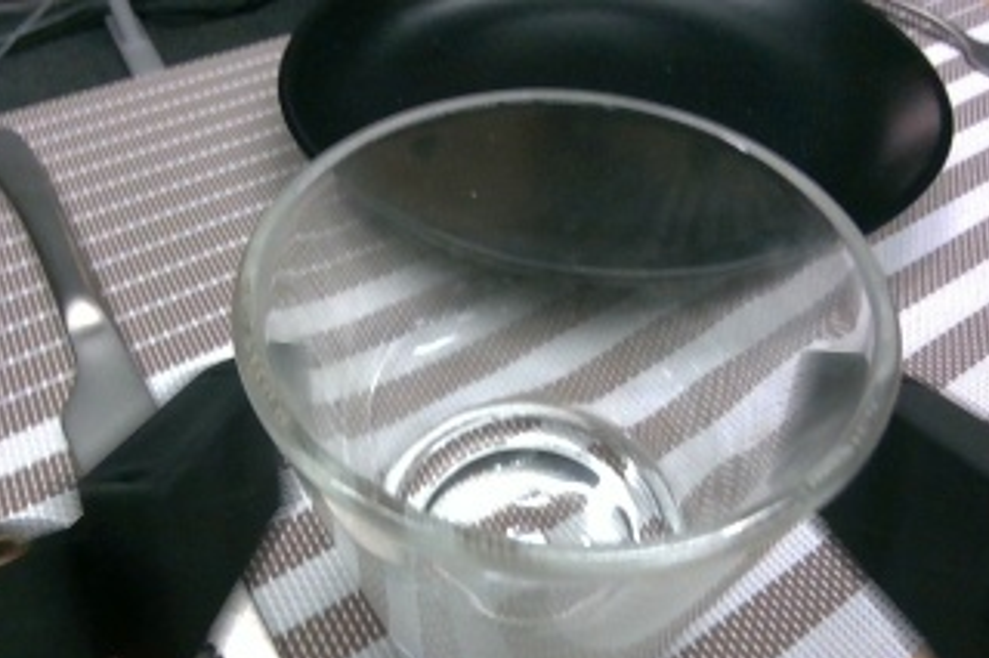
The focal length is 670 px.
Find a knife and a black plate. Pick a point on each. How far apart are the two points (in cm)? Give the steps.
Knife: pixel (109, 409), depth ≈ 16.3 cm
Black plate: pixel (795, 69), depth ≈ 24.4 cm
Gap across the image ≈ 23.8 cm
Depth gap = 24.4 − 16.3 = 8.1 cm
Distance = √(gap across the image² + depth gap²) = √(23.8² + 8.1²) = 25.1 cm
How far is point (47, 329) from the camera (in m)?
0.182
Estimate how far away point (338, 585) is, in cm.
13.9
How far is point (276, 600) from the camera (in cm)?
13.8
